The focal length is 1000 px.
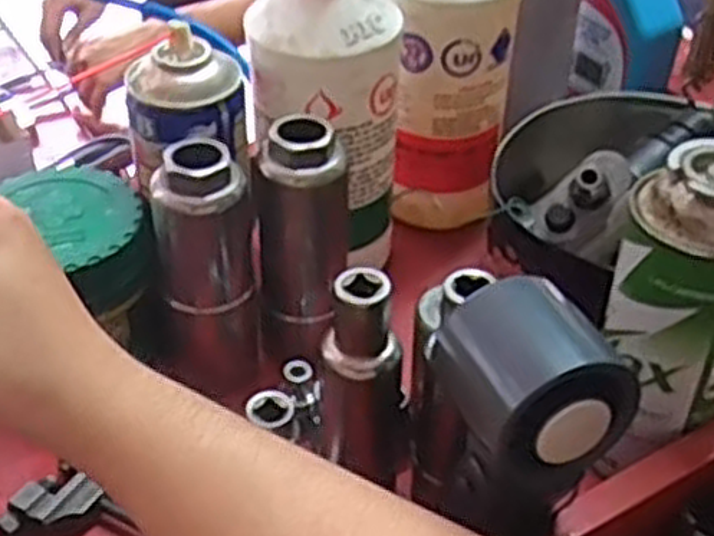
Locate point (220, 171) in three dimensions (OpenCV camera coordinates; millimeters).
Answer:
(-68, -48, 491)

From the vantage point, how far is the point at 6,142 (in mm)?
1631

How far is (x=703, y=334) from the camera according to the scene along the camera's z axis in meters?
0.450

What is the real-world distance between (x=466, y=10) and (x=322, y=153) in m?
0.145

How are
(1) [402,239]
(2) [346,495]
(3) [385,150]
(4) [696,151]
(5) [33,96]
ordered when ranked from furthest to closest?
(5) [33,96], (1) [402,239], (3) [385,150], (4) [696,151], (2) [346,495]

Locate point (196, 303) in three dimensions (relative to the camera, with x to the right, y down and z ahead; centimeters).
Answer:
(-8.6, 1.9, 53.1)

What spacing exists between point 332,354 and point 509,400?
107 millimetres

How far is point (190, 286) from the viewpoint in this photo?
0.525m

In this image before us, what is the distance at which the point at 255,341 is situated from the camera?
58.5 cm

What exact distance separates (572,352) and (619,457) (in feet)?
0.593

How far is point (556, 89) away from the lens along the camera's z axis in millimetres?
701

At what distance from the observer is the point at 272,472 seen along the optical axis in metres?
0.365

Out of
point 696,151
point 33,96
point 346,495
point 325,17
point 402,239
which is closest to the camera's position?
point 346,495

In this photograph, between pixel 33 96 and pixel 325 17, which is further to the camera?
pixel 33 96

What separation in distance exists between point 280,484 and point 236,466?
0.058 ft

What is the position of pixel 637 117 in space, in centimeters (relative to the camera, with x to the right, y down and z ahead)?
(18.0, -9.7, 65.1)

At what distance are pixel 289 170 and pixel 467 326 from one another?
161 millimetres

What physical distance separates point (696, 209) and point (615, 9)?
1.018 ft

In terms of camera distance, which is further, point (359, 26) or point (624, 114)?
point (624, 114)

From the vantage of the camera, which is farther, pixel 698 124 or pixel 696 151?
pixel 698 124

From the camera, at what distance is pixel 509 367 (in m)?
0.372

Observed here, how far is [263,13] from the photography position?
541mm

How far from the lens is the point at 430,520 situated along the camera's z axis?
0.368 meters
